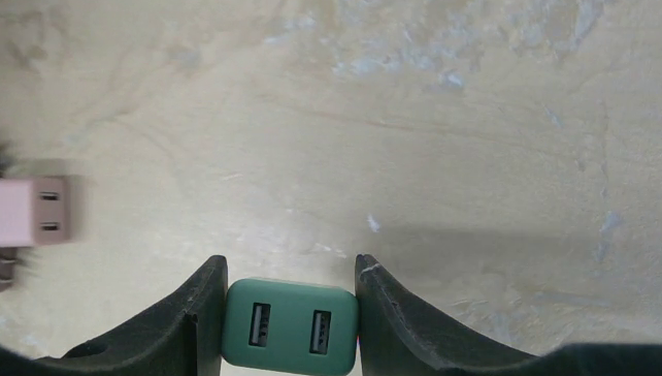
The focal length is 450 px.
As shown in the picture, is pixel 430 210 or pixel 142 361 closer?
pixel 142 361

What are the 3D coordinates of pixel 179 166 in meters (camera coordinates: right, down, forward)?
(-0.082, -0.011, 0.238)

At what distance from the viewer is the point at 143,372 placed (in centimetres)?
6.1

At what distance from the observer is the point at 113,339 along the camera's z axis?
3.00 inches

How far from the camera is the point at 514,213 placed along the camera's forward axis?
18.5 centimetres

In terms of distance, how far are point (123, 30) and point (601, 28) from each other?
23.7 cm

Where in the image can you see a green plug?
(291, 325)

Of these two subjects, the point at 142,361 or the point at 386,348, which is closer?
the point at 142,361

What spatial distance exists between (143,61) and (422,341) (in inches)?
9.14

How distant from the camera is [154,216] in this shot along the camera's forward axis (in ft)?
0.794

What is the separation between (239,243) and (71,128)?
13.7 cm

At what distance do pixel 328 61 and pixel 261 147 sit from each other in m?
0.052

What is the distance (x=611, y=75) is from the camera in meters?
0.177

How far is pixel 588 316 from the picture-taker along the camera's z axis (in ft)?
0.573

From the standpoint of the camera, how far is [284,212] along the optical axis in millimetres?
217

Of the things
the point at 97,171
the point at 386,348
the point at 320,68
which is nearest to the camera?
the point at 386,348

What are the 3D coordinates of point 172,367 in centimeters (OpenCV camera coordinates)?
(-2.8, 3.1, 7.5)

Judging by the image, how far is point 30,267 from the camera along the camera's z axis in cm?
27.3
